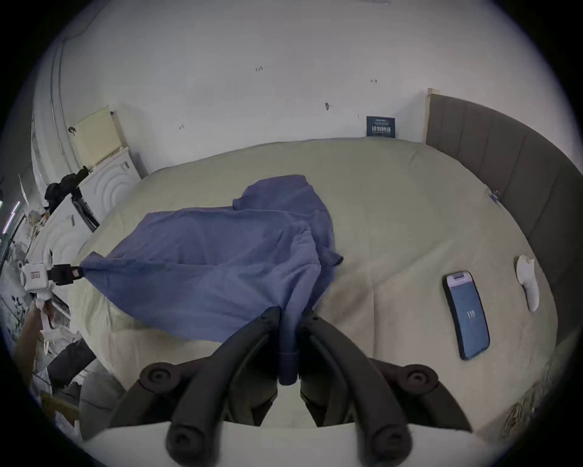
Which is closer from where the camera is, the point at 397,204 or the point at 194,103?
the point at 397,204

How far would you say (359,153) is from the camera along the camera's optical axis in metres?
0.614

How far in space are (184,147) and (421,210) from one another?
4.693ft

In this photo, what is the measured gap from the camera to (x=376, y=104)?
70.6cm

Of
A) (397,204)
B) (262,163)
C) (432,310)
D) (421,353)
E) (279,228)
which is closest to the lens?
(421,353)

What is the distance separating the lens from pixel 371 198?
38.6 centimetres

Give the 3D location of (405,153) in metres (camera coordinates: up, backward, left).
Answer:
(0.335, -0.570, -0.477)

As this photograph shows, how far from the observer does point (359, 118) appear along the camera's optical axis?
0.790 m

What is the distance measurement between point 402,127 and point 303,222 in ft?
3.227

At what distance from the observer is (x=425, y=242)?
26.7 centimetres

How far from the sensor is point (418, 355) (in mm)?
152

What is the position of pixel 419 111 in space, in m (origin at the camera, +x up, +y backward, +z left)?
(0.719, -0.655, -0.751)

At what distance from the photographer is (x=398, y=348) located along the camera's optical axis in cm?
16.9

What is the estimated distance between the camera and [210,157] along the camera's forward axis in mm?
984

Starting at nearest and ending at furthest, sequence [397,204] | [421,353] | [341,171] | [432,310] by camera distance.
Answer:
1. [421,353]
2. [432,310]
3. [397,204]
4. [341,171]

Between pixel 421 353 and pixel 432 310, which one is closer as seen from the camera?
pixel 421 353

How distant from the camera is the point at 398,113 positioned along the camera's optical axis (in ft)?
2.328

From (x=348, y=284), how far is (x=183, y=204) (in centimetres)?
57.4

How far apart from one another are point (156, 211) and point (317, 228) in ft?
2.068

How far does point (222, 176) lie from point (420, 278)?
0.710 m

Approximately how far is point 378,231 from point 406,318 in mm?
173

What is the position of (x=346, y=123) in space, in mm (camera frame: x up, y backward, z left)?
(631, -826, -311)

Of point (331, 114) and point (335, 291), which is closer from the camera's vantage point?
point (335, 291)
